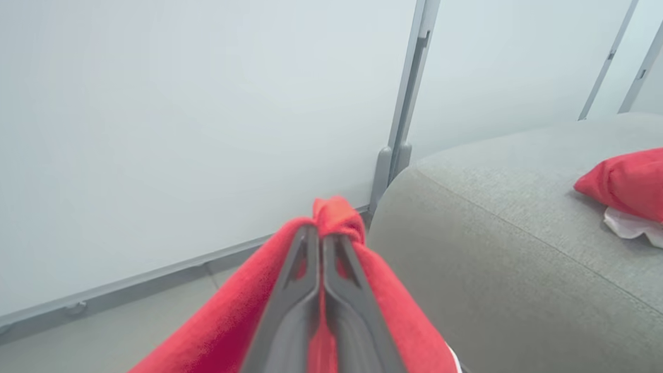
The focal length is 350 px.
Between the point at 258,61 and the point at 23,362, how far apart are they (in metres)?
0.646

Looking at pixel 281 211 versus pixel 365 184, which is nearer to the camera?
pixel 281 211

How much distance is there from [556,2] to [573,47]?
24.4 centimetres

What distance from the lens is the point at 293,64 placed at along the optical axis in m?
0.633

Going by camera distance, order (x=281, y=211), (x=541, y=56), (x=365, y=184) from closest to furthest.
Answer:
(x=281, y=211) → (x=365, y=184) → (x=541, y=56)

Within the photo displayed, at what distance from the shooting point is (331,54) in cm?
67.3

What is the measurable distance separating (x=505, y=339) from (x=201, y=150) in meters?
0.542

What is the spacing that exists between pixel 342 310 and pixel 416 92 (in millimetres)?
851

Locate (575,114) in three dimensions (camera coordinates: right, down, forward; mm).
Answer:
(998, -294, 1421)

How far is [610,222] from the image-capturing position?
38.2 cm

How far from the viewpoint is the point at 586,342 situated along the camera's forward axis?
34.3cm

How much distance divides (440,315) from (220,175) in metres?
0.448

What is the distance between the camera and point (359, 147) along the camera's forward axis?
83.2 cm

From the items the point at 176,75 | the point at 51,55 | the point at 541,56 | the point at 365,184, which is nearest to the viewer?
the point at 51,55

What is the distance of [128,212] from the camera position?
1.873 ft

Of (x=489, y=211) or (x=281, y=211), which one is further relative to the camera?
(x=281, y=211)

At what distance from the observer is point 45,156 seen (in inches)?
18.37

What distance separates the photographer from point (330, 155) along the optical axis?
78.8cm

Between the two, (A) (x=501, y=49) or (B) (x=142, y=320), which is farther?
(A) (x=501, y=49)

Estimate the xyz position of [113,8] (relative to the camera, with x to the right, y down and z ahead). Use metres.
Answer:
(-0.280, -0.228, 0.444)

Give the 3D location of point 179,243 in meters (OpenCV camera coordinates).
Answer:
(-0.293, 0.110, 0.656)

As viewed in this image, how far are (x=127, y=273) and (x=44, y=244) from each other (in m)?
0.146

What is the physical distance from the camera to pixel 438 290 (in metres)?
0.494
